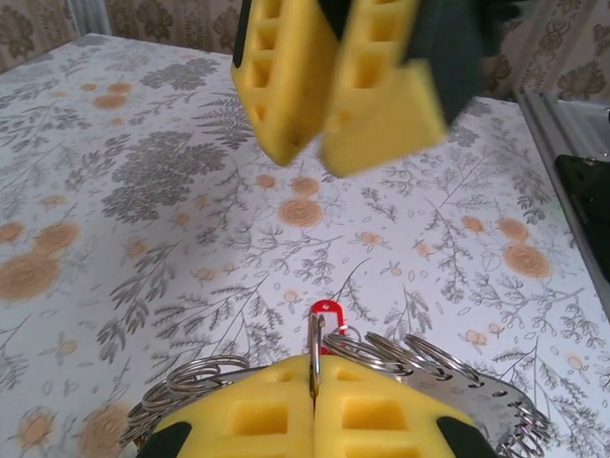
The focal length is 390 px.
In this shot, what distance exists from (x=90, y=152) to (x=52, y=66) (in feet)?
0.831

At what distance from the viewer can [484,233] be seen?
0.360 metres

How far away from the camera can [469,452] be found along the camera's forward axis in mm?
55

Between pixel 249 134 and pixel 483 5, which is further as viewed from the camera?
pixel 249 134

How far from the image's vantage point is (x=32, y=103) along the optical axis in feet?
1.552

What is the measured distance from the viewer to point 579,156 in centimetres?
47.5

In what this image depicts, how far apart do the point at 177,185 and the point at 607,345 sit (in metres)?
0.376

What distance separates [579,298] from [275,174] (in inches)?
11.34

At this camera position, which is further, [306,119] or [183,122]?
[183,122]

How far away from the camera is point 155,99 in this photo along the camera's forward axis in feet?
1.655

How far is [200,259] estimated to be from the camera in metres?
0.310

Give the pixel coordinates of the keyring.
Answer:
(489,407)

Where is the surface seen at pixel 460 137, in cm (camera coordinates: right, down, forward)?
(19.5, -11.4, 49.1)

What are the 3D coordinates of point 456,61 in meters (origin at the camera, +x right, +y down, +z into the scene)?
(0.045, -0.050, 0.115)

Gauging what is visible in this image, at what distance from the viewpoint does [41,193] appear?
354 millimetres

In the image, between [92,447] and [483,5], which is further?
[92,447]

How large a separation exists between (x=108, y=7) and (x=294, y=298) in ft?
2.244

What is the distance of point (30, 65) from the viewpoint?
55.2cm
